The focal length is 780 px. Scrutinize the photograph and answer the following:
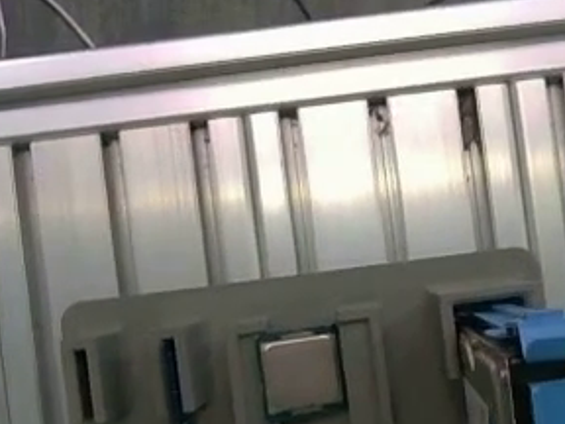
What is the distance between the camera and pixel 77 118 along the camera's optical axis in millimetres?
365

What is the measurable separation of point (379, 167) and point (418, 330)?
0.08 m

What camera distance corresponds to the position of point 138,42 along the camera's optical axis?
126.9cm

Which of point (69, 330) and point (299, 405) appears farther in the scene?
point (69, 330)

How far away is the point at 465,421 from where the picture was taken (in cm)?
32.1

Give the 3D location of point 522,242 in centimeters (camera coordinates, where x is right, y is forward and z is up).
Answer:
(10.6, 33.5, -1.3)

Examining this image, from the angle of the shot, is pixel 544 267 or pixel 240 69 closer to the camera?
pixel 544 267

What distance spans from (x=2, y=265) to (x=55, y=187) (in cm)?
4.2

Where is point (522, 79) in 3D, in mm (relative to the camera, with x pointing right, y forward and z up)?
(108, 341, 60)

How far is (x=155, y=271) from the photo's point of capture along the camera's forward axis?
35.5cm

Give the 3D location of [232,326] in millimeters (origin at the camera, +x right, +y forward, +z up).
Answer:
(-20, 332, -48)

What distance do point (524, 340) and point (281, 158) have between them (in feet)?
0.63

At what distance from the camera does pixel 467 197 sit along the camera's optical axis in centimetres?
34.0

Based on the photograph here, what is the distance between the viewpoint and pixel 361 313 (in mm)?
323

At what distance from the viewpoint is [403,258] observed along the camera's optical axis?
345 mm

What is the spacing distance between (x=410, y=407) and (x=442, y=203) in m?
0.09

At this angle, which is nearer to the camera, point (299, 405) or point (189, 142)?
point (299, 405)

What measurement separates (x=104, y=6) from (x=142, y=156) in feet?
3.24

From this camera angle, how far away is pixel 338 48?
1.154ft

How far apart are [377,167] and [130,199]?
111mm

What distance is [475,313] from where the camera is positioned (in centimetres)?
29.7
